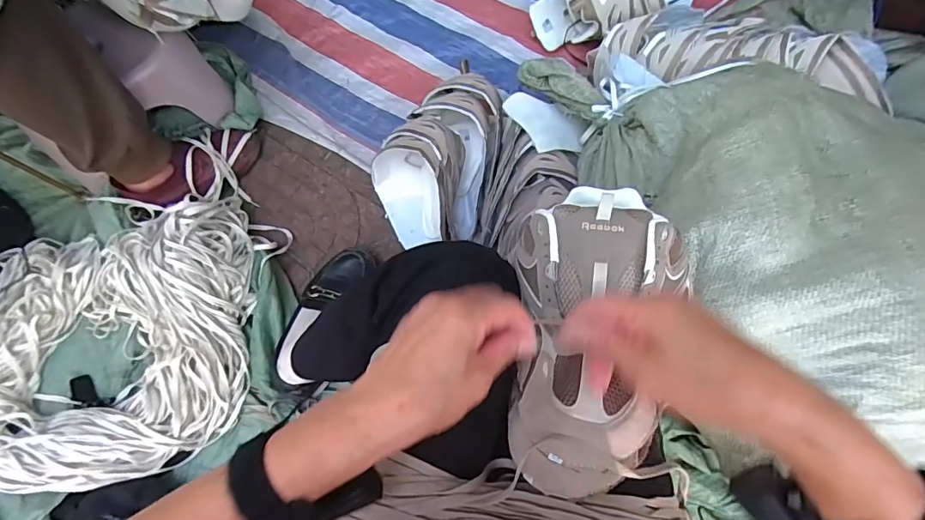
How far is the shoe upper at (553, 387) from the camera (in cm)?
38.9
